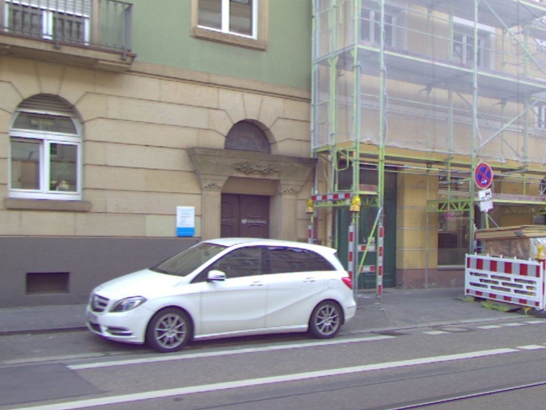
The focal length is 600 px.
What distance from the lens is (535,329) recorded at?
9.99 metres

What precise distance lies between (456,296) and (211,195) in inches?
240

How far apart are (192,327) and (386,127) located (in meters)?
9.23

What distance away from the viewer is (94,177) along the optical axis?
11745mm

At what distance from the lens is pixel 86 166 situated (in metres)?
11.7

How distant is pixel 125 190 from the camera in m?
12.1

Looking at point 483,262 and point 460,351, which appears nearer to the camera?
point 460,351

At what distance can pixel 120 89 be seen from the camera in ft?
39.6

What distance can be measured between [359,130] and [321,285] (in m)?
6.67

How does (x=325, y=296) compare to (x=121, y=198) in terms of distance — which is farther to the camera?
(x=121, y=198)

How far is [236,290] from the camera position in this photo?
8.84 meters

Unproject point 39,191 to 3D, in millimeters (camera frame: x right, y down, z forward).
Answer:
(-4364, -235, 11115)

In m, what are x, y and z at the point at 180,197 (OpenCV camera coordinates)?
(-1.96, -0.14, 12.71)

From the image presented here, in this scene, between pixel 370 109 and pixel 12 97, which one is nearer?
pixel 12 97

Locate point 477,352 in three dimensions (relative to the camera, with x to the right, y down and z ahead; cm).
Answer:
(267, 186, 785)

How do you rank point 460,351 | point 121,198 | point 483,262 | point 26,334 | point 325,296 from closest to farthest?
1. point 460,351
2. point 26,334
3. point 325,296
4. point 121,198
5. point 483,262

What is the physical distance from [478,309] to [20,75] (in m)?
10.0

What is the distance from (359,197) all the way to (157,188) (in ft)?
18.8

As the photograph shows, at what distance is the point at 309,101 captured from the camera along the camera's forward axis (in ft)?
46.9

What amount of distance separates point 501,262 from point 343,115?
5.03m

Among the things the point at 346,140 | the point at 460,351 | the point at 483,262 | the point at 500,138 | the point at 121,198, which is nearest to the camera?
the point at 460,351

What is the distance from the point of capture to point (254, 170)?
13502 mm

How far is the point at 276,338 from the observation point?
8850 mm
